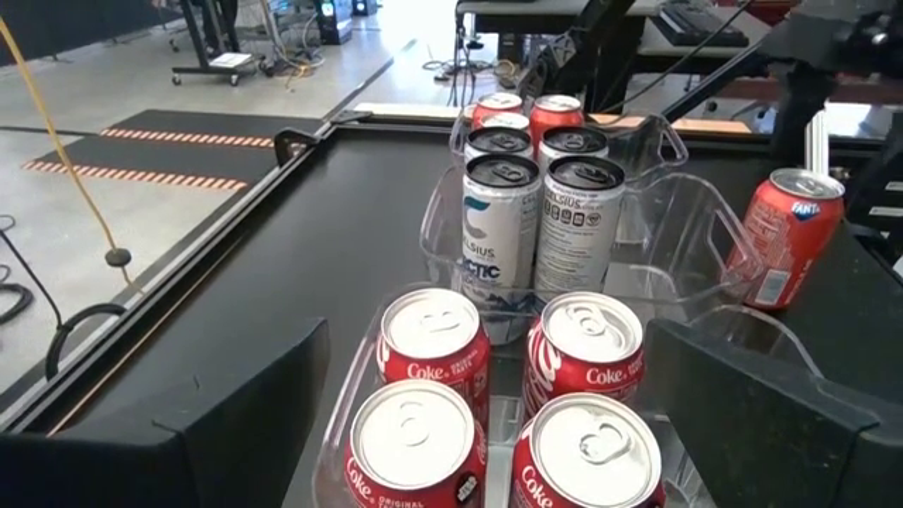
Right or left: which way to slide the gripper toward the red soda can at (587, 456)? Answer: right
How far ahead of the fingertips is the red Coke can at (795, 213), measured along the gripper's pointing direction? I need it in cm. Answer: ~26.8 centimeters
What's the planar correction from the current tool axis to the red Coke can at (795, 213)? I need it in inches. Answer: 10.6 inches to the right, 1.5 inches down
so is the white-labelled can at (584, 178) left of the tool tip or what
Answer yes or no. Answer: no
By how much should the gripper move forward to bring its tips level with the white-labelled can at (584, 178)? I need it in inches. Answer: ~8.7 inches
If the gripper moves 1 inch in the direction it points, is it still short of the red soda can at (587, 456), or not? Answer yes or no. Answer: yes
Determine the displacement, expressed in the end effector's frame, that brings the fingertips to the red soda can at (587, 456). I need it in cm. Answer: 4.4 centimeters to the right, 8.5 centimeters down, 5.2 centimeters forward
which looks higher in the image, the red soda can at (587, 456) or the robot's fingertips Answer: the robot's fingertips
